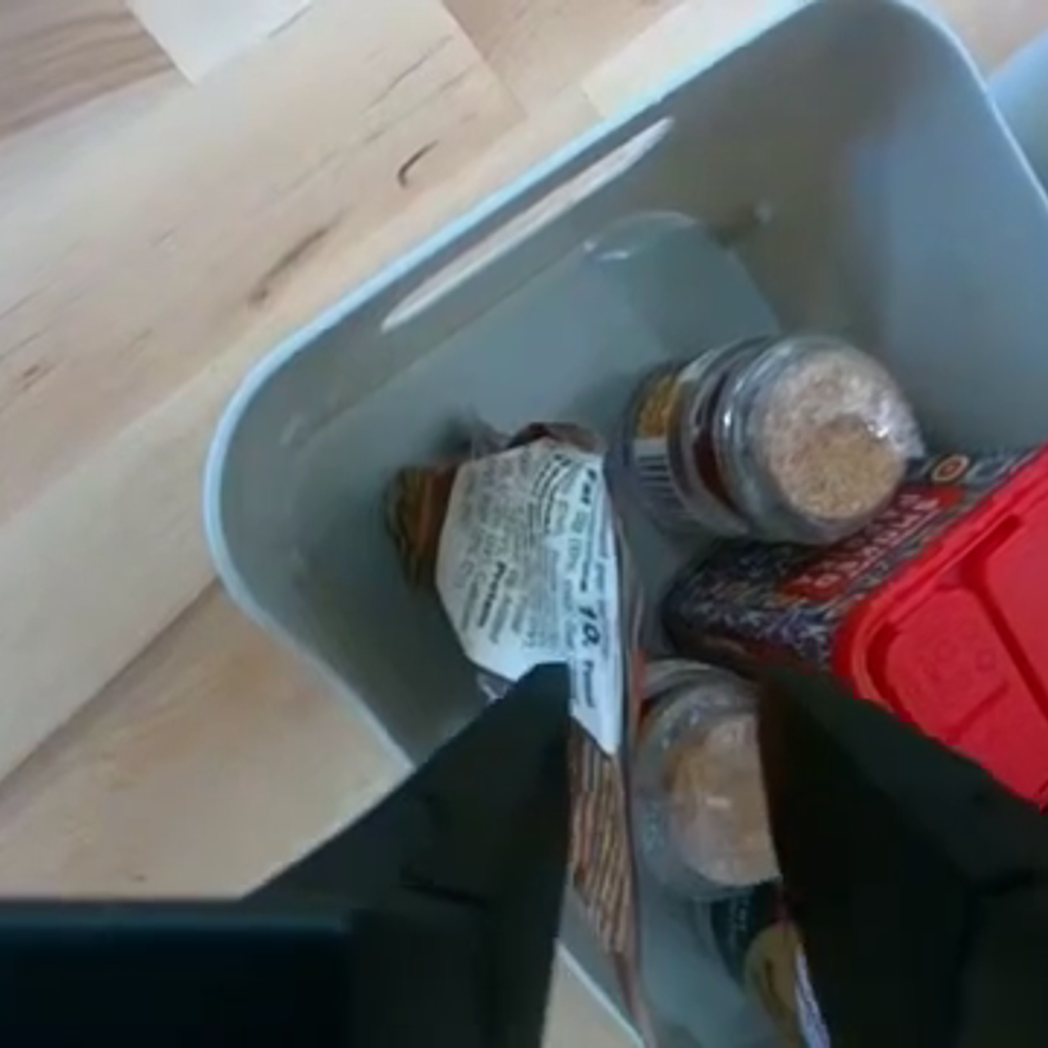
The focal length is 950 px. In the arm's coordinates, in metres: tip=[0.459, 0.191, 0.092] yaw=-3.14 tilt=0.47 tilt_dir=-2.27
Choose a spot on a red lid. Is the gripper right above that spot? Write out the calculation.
Red lid: at (1040, 609)
Where the gripper would land: (488, 625)
Gap right in the picture ≈ 0.071 m
Gap up in the picture ≈ 0.007 m
Picture right, in the arm's axes = (cos(yaw), sin(yaw)) = (cos(-3.14), sin(-3.14)) = (-1.000, -0.002)
Picture up, in the arm's axes = (-sin(yaw), cos(yaw)) = (0.002, -1.000)
Move = gap right × picture right + gap up × picture up = 0.071 × (-1.000, -0.002) + 0.007 × (0.002, -1.000) = (-0.071, -0.007) m
Target = tip + move = (0.459, 0.191) + (-0.071, -0.007) = (0.388, 0.184) m
Distance to move = √((-0.071)² + (-0.007)²) = 0.071 m
Lined up (within 0.02 m)? 0.071 ≥ 0.02, so no
